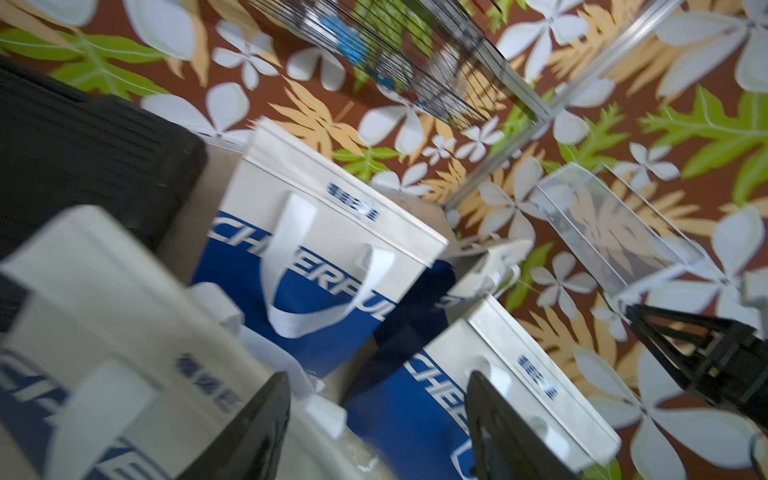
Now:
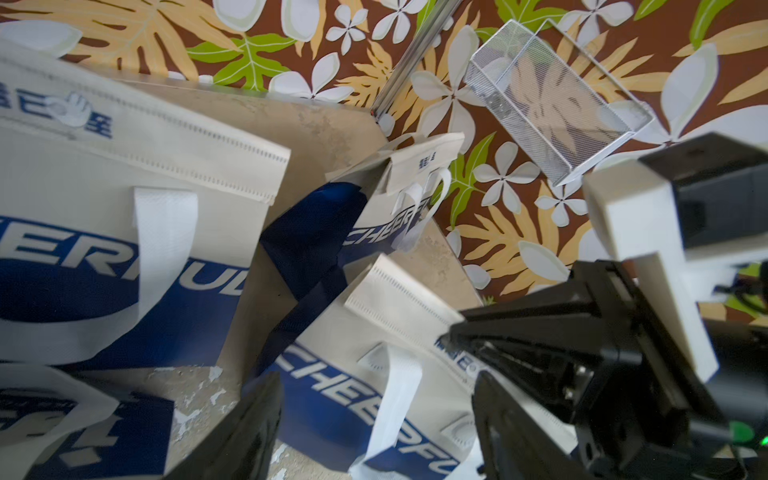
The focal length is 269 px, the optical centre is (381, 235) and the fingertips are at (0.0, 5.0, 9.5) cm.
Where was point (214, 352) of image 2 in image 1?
[336, 363]
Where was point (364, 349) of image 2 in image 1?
[470, 361]
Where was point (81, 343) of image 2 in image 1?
[290, 327]
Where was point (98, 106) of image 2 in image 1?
[376, 207]
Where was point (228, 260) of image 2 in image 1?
[388, 295]
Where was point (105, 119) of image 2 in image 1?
[375, 213]
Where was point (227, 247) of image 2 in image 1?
[392, 286]
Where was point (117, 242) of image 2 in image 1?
[339, 271]
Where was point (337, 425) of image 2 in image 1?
[435, 425]
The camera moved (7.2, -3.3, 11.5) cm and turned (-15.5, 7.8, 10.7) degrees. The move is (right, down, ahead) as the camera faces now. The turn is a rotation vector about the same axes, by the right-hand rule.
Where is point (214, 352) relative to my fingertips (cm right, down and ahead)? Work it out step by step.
In image 1: (336, 363)
Lens distortion: small
Without the rotation = (336, 363) rotated by (15.5, -7.8, -10.7) degrees = (320, 293)
Shift in x = 320 - 214 = 106 px
Pixels from centre = 320 - 381 = -61 px
Depth = (focal length × move right - pixels from centre × move ahead) / shift = (269 × 7.2 - (-61) × 11.5) / 106 = (1936.8 - (-701.5)) / 106 = 2638.3 / 106 = 24.9 cm
Right of the camera ≈ -15.5 cm
Down from the camera ≈ 10.1 cm
Offset = (right, down, depth) - fingertips = (-15.5, 10.1, 24.9) - (0.0, 5.0, 9.5) = (-15.5, 5.1, 15.4) cm
If I closed now, would that point be between the fingertips? no
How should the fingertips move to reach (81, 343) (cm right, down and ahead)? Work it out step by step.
In image 1: (290, 327)
Lens distortion: small
Without the rotation = (290, 327) rotated by (15.5, -7.8, -10.7) degrees = (266, 272)
Shift in x = 266 - 81 = 185 px
Pixels from centre = 266 - 381 = -115 px
Depth = (focal length × move right - pixels from centre × move ahead) / shift = (269 × 7.2 - (-115) × 11.5) / 185 = (1936.8 - (-1322.5)) / 185 = 3259.3 / 185 = 17.6 cm
Right of the camera ≈ -19.6 cm
Down from the camera ≈ 6.6 cm
Offset = (right, down, depth) - fingertips = (-19.6, 6.6, 17.6) - (0.0, 5.0, 9.5) = (-19.6, 1.6, 8.1) cm
If I closed now, would that point be between the fingertips? no
